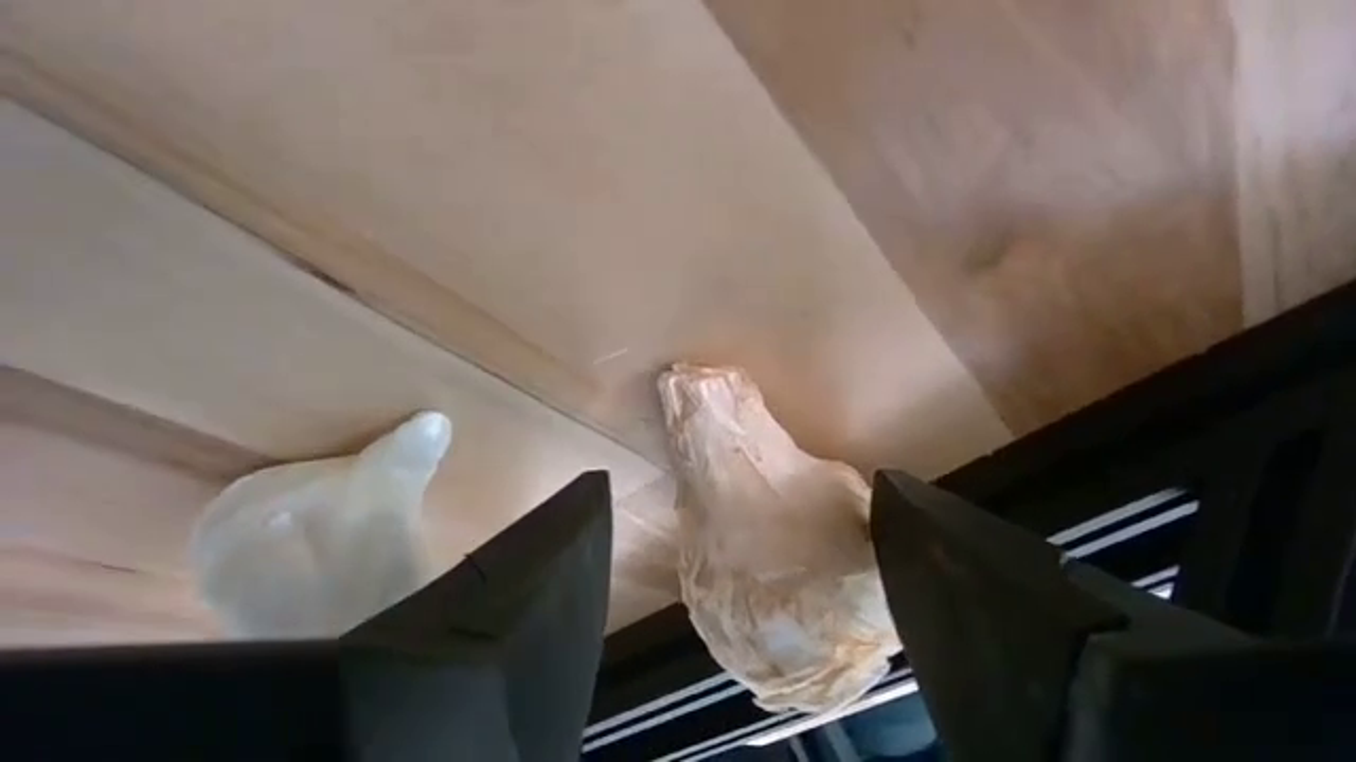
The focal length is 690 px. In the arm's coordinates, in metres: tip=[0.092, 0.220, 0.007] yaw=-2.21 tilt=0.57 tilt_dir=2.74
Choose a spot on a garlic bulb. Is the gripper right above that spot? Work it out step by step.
Garlic bulb: pixel (757, 545)
Spot straight below the gripper: (761, 500)
Error right in the image ≈ -0.001 m
Error up in the image ≈ -0.005 m
Image right, in the arm's axes = (cos(yaw), sin(yaw)) = (cos(-2.21), sin(-2.21)) = (-0.597, -0.803)
Image up, in the arm's axes = (-sin(yaw), cos(yaw)) = (0.803, -0.597)
Move = error right × image right + error up × image up = -0.001 × (-0.597, -0.803) + (-0.005) × (0.803, -0.597) = (-0.003, 0.004) m
Goal = tip + move = (0.092, 0.220) + (-0.003, 0.004) = (0.089, 0.224) m
Length of the move = √((-0.003)² + 0.004²) = 0.005 m
Lined up (within 0.02 m)? 0.005 < 0.02, so yes
